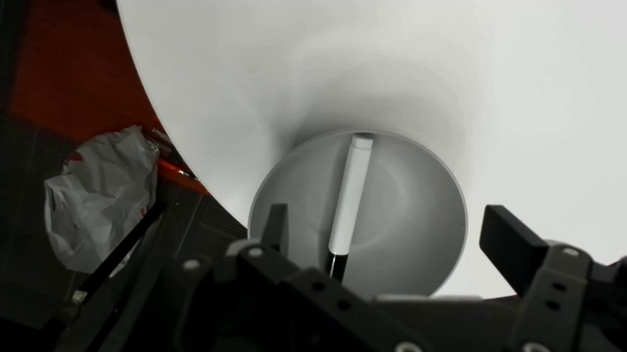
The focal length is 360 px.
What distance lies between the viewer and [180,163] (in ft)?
3.66

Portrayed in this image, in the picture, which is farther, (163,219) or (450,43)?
(163,219)

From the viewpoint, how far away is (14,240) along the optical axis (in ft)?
3.93

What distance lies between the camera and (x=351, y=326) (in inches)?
2.99

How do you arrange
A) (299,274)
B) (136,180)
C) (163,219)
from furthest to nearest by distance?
(163,219)
(136,180)
(299,274)

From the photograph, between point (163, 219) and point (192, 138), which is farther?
point (163, 219)

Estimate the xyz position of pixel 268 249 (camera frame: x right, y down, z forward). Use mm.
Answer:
(-16, 24, 119)

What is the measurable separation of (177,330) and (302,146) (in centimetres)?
19.0

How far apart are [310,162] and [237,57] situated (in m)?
0.10

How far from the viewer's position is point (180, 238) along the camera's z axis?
4.016ft

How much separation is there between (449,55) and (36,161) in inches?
49.27

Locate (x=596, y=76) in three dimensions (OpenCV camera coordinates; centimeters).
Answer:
(23.9, -8.7, 30.7)

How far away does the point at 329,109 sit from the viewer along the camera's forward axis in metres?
0.31

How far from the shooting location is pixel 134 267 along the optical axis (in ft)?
4.14

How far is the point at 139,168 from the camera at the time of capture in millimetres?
999

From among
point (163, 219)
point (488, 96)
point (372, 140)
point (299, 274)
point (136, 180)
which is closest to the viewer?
point (299, 274)

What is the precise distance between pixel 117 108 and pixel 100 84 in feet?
0.25

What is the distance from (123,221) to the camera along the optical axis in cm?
99.0

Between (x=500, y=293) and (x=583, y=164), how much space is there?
0.514 ft

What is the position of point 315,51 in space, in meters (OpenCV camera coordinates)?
(0.000, -0.103, 0.293)

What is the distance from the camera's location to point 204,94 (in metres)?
0.30

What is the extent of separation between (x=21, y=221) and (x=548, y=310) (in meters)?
1.49

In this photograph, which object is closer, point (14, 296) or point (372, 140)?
point (372, 140)
